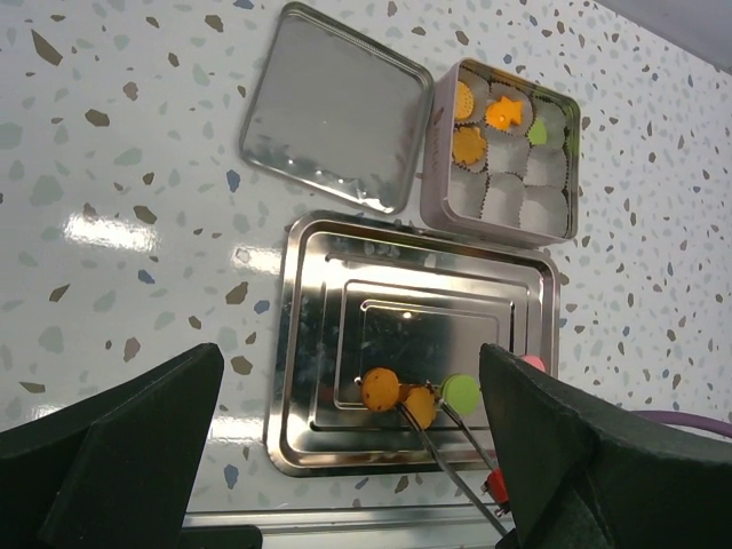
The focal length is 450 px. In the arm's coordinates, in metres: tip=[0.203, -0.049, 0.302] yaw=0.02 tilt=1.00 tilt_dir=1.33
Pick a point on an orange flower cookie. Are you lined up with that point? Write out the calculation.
Orange flower cookie: at (469, 143)
Spot straight below the gripper: (244, 336)
Offset right in the picture ≈ 0.237 m
Offset up in the picture ≈ 0.215 m
Picture right, in the arm's axes = (cos(yaw), sin(yaw)) = (cos(0.02), sin(0.02)) = (1.000, 0.020)
Picture up, in the arm's axes = (-sin(yaw), cos(yaw)) = (-0.020, 1.000)
Move = offset right × picture right + offset up × picture up = 0.237 × (1.000, 0.020) + 0.215 × (-0.020, 1.000) = (0.233, 0.220) m
New position = tip + move = (0.203, -0.049) + (0.233, 0.220) = (0.436, 0.171) m
Distance to move = √(0.233² + 0.220²) = 0.320 m
Lined up (within 0.02 m)? 0.320 ≥ 0.02, so no
